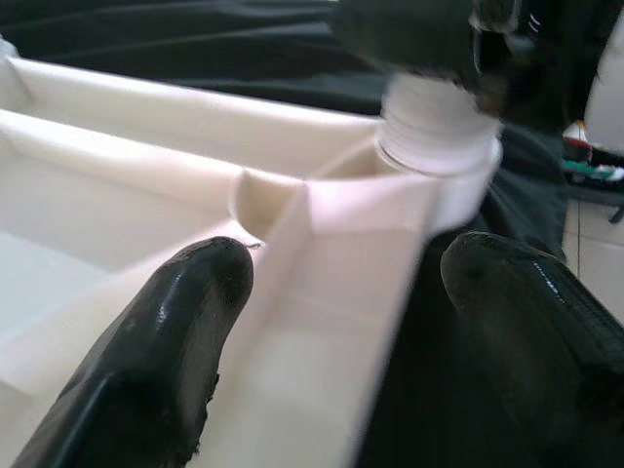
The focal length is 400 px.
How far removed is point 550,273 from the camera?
0.070 meters

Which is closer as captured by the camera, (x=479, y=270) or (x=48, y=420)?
(x=48, y=420)

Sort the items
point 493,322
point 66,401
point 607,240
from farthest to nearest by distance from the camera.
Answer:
point 607,240, point 493,322, point 66,401

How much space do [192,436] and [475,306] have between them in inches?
2.53

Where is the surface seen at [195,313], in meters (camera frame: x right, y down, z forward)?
(-0.021, 0.014, 0.069)

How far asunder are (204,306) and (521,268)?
58 millimetres

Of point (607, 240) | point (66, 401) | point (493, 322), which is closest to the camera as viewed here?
point (66, 401)

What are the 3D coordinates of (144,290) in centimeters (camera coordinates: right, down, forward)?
(-3.0, 1.0, 7.0)

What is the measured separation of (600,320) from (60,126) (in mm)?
292

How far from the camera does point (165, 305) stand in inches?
2.58

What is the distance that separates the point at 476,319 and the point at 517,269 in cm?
2.1

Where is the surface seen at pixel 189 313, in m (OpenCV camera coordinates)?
(-0.021, 0.014, 0.068)

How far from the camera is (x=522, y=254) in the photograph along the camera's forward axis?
77 millimetres

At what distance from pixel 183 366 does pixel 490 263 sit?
0.198 ft

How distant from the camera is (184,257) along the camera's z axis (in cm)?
7.9

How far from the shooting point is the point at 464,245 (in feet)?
0.320

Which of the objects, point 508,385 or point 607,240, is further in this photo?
point 607,240

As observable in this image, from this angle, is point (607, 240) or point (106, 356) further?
point (607, 240)

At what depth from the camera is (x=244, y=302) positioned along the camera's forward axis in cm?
9.9

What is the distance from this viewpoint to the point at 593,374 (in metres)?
0.057

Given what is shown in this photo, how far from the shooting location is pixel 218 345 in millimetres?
83

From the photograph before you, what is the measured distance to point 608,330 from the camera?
6.0 cm

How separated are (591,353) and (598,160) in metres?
0.970
